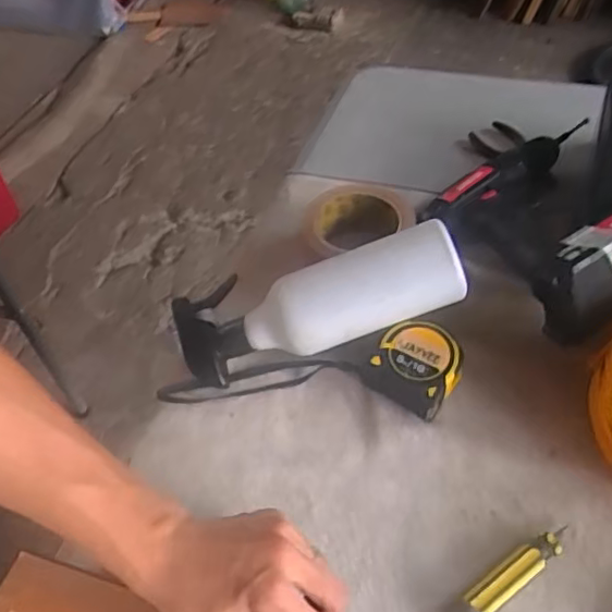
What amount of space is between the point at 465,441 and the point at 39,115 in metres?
2.25

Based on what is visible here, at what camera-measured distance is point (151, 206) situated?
6.502ft

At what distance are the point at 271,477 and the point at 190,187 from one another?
1.66 metres

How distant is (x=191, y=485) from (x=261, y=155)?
1664 millimetres

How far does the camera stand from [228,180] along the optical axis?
196.2cm

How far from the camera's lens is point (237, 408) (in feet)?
1.75

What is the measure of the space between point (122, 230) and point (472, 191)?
1.47 metres

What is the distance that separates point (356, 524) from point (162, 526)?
15.3cm

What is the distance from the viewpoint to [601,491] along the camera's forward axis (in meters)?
0.45

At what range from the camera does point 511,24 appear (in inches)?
95.13

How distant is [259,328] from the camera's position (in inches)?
20.74

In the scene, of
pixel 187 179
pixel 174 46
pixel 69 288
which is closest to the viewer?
pixel 69 288

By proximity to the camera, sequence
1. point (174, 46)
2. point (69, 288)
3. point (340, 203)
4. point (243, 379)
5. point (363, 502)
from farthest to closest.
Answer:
point (174, 46) > point (69, 288) > point (340, 203) > point (243, 379) > point (363, 502)

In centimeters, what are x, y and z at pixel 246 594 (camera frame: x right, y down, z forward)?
(-3.2, 15.4, 34.8)

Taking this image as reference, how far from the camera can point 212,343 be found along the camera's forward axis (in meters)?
0.54

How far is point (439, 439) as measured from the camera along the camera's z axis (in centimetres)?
49.9

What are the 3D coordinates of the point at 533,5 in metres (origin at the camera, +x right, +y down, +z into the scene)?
(0.804, -1.062, 2.306)

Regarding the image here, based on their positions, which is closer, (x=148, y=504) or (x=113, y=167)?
(x=148, y=504)

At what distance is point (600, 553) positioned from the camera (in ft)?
1.41

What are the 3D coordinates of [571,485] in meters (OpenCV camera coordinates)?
(0.188, 0.127, 0.461)

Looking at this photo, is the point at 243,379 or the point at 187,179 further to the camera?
the point at 187,179

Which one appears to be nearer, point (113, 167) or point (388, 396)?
point (388, 396)

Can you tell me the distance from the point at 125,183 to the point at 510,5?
1.54 meters
